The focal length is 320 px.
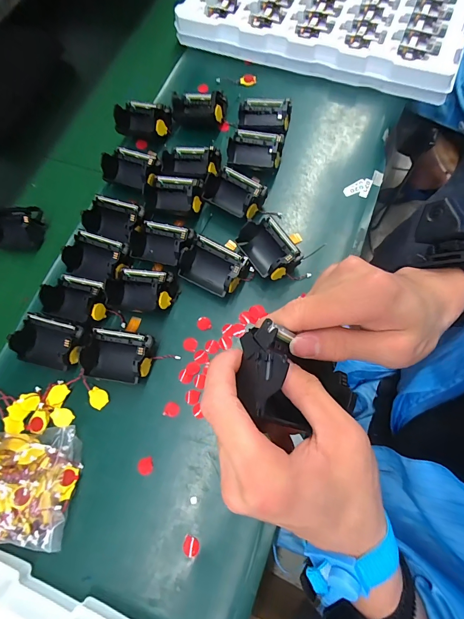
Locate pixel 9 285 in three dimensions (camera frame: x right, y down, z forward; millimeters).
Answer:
(-319, -35, 461)

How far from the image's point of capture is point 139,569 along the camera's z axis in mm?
308

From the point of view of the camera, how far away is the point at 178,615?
29.4cm

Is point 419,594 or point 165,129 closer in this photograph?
point 419,594

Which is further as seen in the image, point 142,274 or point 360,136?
point 360,136

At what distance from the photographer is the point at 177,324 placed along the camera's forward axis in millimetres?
387

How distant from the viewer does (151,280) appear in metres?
0.385

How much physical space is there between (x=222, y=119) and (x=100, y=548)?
1.804 ft

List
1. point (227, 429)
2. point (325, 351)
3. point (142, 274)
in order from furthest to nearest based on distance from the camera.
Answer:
point (142, 274) → point (325, 351) → point (227, 429)

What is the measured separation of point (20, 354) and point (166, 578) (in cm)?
28.0

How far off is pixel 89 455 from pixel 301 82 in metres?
0.598

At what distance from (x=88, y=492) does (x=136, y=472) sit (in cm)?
5.1

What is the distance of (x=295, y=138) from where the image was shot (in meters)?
0.465

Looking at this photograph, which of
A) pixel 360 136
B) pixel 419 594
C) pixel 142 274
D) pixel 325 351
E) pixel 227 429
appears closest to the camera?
pixel 227 429

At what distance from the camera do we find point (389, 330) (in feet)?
0.631

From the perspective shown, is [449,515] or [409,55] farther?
[409,55]

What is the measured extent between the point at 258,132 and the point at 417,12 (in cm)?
32.2

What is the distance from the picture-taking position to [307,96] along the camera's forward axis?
0.494m

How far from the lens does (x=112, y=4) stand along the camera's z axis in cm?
75.8

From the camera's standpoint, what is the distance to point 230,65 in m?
0.536

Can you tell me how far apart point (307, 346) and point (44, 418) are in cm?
30.9

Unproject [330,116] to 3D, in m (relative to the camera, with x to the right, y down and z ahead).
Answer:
(0.145, -0.285, 0.473)

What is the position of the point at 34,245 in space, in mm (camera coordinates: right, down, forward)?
(-267, -87, 435)
